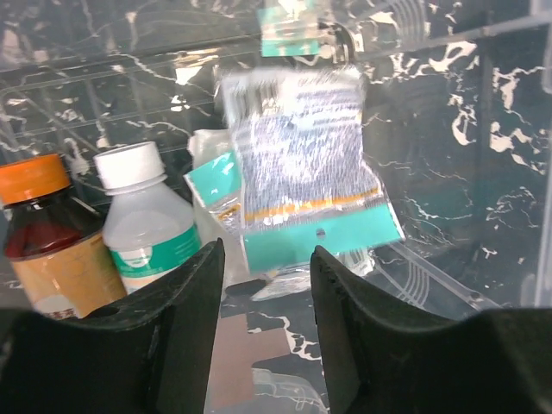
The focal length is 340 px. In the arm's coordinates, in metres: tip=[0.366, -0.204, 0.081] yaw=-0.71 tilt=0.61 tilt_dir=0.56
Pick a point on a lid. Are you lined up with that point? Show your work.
Lid: pixel (29, 178)
Spot straight below the gripper: (265, 252)
Offset right in the picture ≈ -0.100 m
Offset up in the picture ≈ 0.031 m
Picture right, in the arm's axes = (cos(yaw), sin(yaw)) = (cos(-0.71), sin(-0.71)) = (0.758, -0.652)
Picture up, in the arm's axes = (-sin(yaw), cos(yaw)) = (0.652, 0.758)
Move = offset right × picture right + offset up × picture up = -0.100 × (0.758, -0.652) + 0.031 × (0.652, 0.758) = (-0.056, 0.089) m
Target = tip + move = (0.366, -0.204) + (-0.056, 0.089) = (0.310, -0.115) m
Length of the move = √((-0.056)² + 0.089²) = 0.105 m
Lined up (within 0.02 m)? 0.105 ≥ 0.02, so no
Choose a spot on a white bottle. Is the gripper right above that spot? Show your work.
White bottle: pixel (150, 233)
Spot straight below the gripper: (265, 252)
Offset right in the picture ≈ -0.051 m
Offset up in the picture ≈ 0.004 m
Picture right, in the arm's axes = (cos(yaw), sin(yaw)) = (cos(-0.71), sin(-0.71)) = (0.758, -0.652)
Picture up, in the arm's axes = (-sin(yaw), cos(yaw)) = (0.652, 0.758)
Move = offset right × picture right + offset up × picture up = -0.051 × (0.758, -0.652) + 0.004 × (0.652, 0.758) = (-0.036, 0.036) m
Target = tip + move = (0.366, -0.204) + (-0.036, 0.036) = (0.330, -0.168) m
Length of the move = √((-0.036)² + 0.036²) = 0.051 m
Lined up (within 0.02 m)? 0.051 ≥ 0.02, so no
